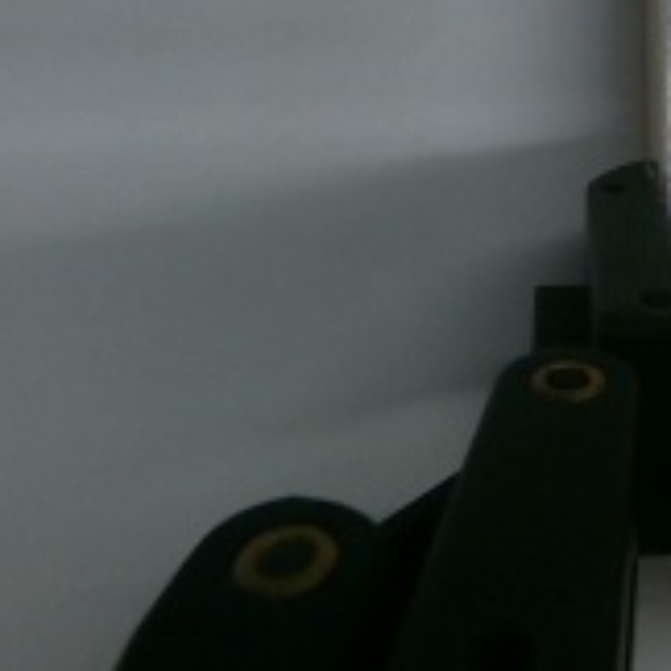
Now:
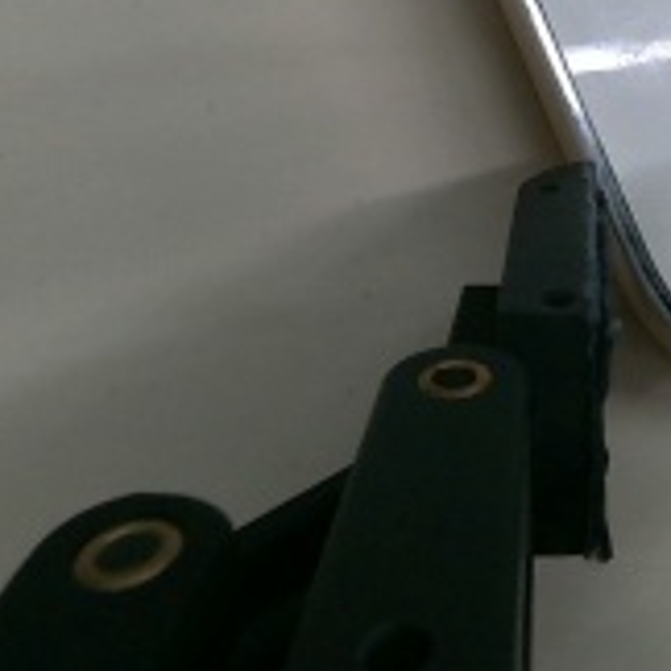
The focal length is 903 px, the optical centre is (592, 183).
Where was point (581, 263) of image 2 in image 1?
on the gripper
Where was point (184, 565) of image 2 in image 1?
on the gripper
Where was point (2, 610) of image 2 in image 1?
on the gripper
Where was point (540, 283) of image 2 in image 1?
on the gripper
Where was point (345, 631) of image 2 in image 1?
on the gripper
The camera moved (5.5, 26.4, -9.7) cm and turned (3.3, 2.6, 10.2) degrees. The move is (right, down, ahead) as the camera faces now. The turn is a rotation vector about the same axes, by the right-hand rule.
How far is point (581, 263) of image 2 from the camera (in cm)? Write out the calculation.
Same point in image 1: it moves with the camera, so can't triangulate
Depth by eye ~ 8.1 cm
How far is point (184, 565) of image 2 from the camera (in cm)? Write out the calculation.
Same point in image 1: it moves with the camera, so can't triangulate
Depth by eye ~ 5.4 cm
